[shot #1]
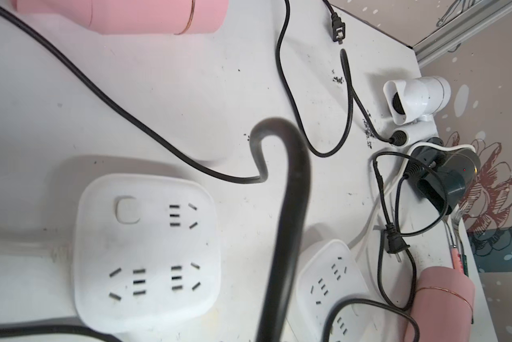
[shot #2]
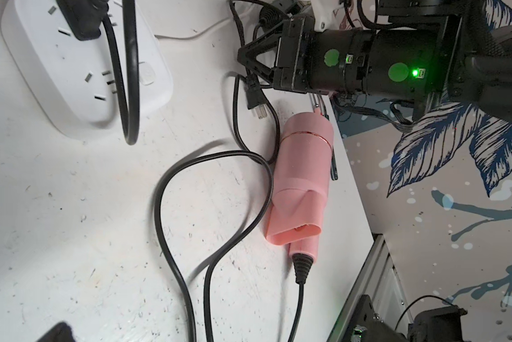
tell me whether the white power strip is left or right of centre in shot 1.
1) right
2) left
2)
